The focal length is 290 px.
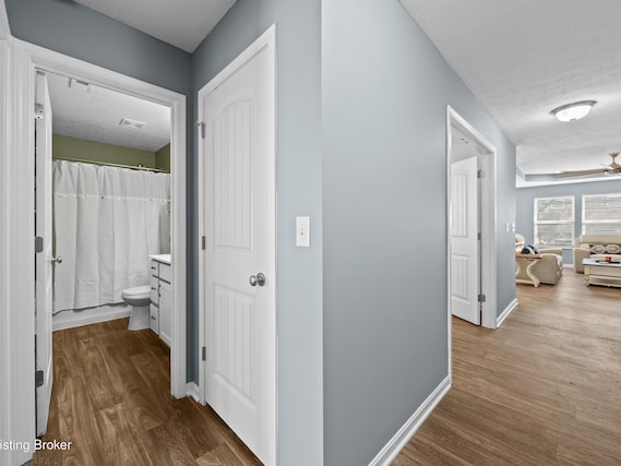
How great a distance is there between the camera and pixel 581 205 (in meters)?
8.38

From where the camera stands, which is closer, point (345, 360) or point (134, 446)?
point (345, 360)

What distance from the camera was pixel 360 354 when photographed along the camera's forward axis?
1343 millimetres

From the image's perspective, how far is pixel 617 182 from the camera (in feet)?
26.0

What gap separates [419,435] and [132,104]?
3816 mm

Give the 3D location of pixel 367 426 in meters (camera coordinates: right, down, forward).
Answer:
(0.26, 0.91, 1.37)

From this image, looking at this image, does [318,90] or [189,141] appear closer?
[318,90]

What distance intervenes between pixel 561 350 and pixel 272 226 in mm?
3231

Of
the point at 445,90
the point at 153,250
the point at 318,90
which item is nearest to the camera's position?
the point at 318,90

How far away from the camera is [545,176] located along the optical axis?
8.06 m

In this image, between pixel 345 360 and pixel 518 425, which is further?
pixel 518 425

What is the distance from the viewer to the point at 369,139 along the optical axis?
141 cm

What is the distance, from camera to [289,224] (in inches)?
50.9

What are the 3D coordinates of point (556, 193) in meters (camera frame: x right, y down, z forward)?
(7.14, -1.15, 8.77)

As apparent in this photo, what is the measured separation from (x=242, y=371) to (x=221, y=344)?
273 mm

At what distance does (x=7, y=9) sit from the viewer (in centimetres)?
134

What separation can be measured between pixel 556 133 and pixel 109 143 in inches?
255

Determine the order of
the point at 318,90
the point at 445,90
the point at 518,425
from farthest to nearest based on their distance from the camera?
1. the point at 445,90
2. the point at 518,425
3. the point at 318,90

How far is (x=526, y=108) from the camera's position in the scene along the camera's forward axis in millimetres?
3241

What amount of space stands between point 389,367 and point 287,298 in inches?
27.4

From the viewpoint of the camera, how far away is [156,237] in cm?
418

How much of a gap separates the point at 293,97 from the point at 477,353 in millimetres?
2851

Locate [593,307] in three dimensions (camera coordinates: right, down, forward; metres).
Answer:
(4.15, 1.09, 4.46)
